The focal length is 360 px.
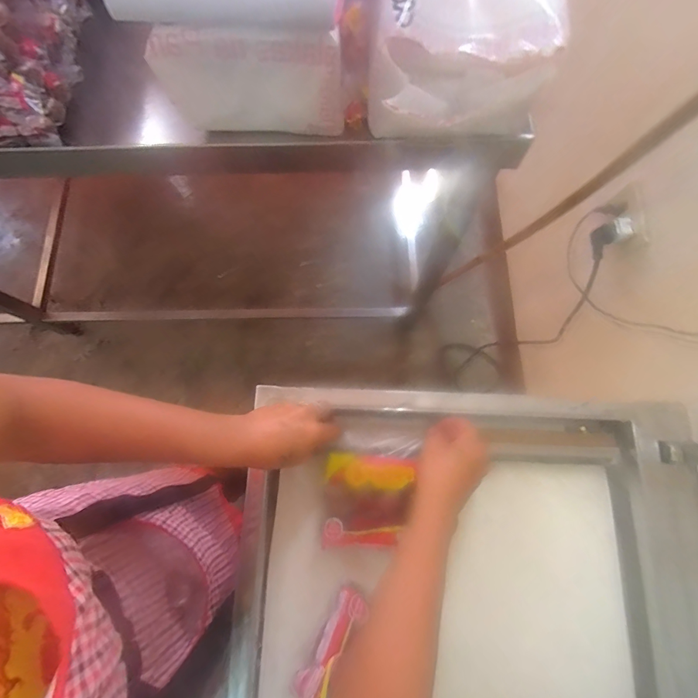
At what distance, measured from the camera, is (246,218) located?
1313 mm

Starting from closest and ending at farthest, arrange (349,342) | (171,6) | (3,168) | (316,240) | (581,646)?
(171,6), (581,646), (3,168), (349,342), (316,240)

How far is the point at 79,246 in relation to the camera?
1223mm

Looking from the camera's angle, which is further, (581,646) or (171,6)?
(581,646)

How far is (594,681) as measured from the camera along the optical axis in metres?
0.39

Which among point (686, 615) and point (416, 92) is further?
point (686, 615)

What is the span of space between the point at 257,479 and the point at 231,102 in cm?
43.6

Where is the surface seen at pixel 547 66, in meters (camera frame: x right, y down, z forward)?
(0.188, -0.268, 0.345)

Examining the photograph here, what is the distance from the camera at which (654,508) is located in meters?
0.44

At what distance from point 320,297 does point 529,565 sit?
38.74 inches

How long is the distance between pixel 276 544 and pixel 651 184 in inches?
30.74

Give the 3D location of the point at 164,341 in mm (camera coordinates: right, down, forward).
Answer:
(-632, -25, 1241)

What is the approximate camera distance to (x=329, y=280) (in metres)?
1.25

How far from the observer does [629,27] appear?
874 mm

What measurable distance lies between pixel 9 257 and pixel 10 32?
122.1 centimetres

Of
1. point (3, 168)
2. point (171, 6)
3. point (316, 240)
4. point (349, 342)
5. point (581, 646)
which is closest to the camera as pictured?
point (171, 6)

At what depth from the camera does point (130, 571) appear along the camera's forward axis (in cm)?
35.8

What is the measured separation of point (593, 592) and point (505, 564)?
9.9 cm

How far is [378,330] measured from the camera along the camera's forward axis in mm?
1132

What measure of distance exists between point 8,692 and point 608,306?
0.87m

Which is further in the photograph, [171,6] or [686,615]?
[686,615]

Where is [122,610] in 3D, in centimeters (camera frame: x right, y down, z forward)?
(-19.0, 21.9, 30.4)

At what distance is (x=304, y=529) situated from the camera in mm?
432
